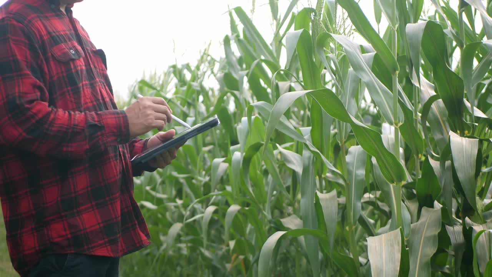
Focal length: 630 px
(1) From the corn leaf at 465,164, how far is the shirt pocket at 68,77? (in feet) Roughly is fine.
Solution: 3 ft
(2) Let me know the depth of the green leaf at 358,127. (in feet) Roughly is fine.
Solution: 5 ft
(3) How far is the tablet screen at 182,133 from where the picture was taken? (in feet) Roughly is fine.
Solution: 5 ft
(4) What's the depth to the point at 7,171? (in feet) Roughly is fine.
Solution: 5 ft
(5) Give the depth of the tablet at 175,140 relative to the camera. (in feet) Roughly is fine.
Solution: 5 ft
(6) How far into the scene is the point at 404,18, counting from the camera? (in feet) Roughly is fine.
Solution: 5 ft
